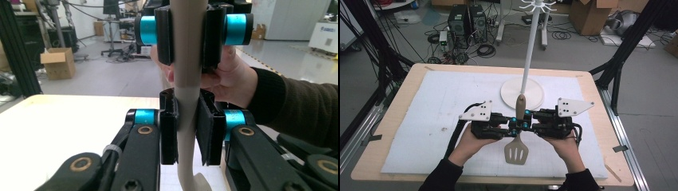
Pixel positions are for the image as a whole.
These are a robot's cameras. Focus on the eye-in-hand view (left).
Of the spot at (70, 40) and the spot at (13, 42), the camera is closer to the spot at (13, 42).
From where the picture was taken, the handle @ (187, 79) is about seventy-six millimetres away.
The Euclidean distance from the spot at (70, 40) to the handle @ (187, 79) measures three thousand eight hundred eighty-six millimetres.
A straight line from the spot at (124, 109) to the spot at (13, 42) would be one thousand sixteen millimetres long.
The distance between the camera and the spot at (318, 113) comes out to two hundred fifty millimetres.
